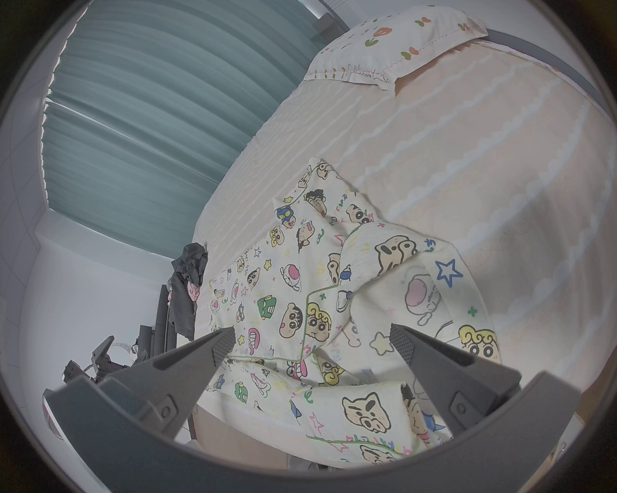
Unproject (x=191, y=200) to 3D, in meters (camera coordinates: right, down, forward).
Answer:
(-1.303, -0.520, 1.591)

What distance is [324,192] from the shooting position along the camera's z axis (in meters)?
0.27

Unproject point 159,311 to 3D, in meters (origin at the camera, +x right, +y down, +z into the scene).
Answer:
(-2.041, 0.880, 1.723)

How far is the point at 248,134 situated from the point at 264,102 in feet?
1.03

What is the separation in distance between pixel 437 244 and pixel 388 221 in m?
0.07

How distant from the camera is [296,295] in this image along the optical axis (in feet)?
0.83

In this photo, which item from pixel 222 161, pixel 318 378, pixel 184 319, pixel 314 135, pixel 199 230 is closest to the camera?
pixel 318 378

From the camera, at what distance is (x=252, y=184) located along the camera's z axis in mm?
582

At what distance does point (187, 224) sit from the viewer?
1.82 m

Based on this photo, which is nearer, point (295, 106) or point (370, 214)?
point (370, 214)

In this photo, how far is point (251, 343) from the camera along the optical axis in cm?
28.4

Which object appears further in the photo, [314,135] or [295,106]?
[295,106]

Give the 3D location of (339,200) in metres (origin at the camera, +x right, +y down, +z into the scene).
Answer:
(0.046, -0.068, 0.235)

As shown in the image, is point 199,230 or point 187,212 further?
point 187,212

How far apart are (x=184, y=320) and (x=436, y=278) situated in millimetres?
867

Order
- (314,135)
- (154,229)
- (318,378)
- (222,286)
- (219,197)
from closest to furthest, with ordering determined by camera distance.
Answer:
(318,378)
(314,135)
(222,286)
(219,197)
(154,229)

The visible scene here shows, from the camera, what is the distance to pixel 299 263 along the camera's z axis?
0.851ft

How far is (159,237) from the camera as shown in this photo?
5.898 feet

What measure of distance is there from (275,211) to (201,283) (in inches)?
23.94

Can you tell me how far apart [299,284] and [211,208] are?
1.14m

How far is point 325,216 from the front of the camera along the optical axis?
256 millimetres

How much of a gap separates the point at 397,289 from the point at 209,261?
749mm

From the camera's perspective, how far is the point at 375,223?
18.1 centimetres
